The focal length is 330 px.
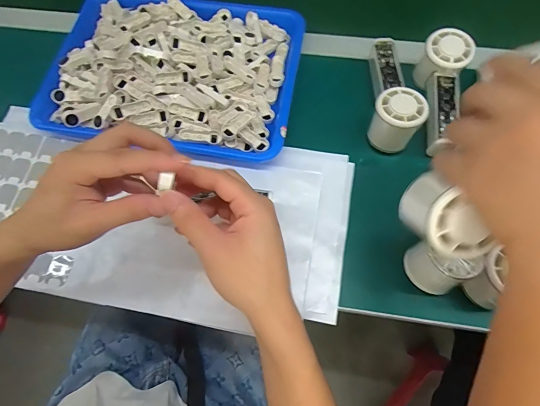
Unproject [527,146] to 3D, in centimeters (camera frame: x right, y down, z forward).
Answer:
(14.2, -3.1, 18.2)

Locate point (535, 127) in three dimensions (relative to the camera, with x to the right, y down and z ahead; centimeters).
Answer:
(14.6, -4.1, 18.2)

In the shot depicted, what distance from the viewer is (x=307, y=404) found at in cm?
24.7

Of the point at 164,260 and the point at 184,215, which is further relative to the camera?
the point at 164,260

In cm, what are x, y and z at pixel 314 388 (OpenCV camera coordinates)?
(3.4, 13.9, 24.5)

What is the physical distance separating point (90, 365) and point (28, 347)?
0.774 meters

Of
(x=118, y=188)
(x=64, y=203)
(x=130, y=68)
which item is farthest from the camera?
(x=130, y=68)

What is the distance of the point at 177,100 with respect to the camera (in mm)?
421

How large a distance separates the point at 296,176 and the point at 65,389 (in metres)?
0.454

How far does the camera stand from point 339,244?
37.8cm

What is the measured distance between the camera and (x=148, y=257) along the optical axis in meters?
0.373

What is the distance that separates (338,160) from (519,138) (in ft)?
0.780

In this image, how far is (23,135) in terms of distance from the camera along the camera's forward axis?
43.6 cm

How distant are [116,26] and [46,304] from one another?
0.968 m

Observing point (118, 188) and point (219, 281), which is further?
point (118, 188)

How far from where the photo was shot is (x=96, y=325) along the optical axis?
1.733 feet

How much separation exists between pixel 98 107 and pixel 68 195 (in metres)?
0.229

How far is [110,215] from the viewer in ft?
0.790

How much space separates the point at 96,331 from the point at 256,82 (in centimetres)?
45.2

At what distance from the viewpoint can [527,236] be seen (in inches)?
7.09

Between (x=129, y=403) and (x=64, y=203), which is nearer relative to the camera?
(x=64, y=203)

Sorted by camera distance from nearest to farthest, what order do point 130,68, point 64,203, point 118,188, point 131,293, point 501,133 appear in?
point 501,133 → point 64,203 → point 118,188 → point 131,293 → point 130,68

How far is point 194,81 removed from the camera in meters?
0.434
